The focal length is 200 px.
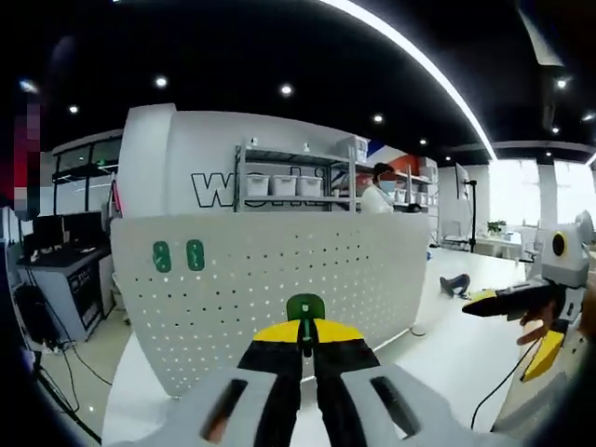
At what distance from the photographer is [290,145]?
2.851m

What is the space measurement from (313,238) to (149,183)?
2438 mm

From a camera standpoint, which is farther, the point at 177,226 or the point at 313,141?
the point at 313,141

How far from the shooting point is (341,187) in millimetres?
3160

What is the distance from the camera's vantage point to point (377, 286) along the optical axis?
40.6cm

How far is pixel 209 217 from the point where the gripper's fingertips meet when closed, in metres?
0.188

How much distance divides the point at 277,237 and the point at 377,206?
5.072 feet

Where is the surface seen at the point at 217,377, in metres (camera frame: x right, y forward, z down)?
(-0.029, 0.047, 0.050)

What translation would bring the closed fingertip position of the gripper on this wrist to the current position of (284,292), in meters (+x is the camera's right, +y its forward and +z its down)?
(-0.028, 0.183, 0.055)

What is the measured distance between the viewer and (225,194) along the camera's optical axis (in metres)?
2.497

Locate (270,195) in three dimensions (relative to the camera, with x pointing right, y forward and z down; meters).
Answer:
(-0.391, 2.301, -0.389)

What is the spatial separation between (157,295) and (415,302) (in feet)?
2.105

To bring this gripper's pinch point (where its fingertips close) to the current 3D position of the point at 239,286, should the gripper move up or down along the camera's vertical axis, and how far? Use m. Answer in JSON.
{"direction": "down", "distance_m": 0.037}

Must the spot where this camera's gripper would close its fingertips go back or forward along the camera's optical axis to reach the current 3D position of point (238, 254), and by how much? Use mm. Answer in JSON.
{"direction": "forward", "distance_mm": 146}

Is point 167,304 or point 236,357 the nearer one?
point 167,304

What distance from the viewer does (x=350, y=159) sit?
2551mm

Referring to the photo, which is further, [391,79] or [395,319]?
[391,79]

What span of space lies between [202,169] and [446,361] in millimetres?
2874

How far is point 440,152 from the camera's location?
4.024 metres

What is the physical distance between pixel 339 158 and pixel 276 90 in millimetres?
1427

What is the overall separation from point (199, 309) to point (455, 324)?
750mm

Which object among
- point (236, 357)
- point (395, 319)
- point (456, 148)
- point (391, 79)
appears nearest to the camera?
point (236, 357)

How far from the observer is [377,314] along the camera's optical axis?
1.380ft

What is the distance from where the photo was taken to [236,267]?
270mm

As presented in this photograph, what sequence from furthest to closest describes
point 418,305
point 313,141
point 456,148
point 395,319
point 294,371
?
point 456,148, point 313,141, point 418,305, point 395,319, point 294,371

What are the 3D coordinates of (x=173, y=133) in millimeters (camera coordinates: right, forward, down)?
(-1785, 2047, -1296)

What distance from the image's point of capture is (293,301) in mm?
123
